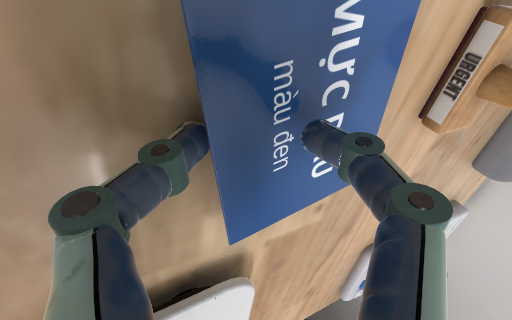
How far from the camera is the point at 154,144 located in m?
0.079

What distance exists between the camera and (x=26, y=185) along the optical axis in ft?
0.266

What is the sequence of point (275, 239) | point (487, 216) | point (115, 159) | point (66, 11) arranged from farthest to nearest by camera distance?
point (487, 216)
point (275, 239)
point (115, 159)
point (66, 11)

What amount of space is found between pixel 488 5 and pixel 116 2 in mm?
158

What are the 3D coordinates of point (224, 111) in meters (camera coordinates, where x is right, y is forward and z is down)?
(-0.008, 0.080, -0.013)

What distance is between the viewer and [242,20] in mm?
66

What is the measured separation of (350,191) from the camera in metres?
0.187

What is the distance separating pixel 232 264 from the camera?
6.67 inches

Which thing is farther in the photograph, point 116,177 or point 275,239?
point 275,239

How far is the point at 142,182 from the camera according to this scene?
69mm

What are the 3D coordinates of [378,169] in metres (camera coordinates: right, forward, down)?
(0.028, 0.068, 0.002)

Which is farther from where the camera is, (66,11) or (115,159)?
(115,159)

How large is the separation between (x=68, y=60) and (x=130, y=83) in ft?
0.047

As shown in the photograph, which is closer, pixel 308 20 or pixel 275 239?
pixel 308 20

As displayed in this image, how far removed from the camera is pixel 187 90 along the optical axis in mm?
87

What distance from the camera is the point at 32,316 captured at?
11.4cm

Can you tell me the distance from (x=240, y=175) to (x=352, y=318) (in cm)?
66.1

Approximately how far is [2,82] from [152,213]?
6.2 cm

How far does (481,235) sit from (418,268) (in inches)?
16.94

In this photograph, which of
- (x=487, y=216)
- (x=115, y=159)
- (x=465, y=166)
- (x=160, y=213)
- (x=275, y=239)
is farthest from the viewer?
(x=487, y=216)

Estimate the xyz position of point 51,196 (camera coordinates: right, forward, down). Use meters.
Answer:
(-0.060, 0.087, 0.011)

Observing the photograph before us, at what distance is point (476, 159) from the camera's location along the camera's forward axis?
0.901 feet

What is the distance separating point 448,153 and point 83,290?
0.261 m
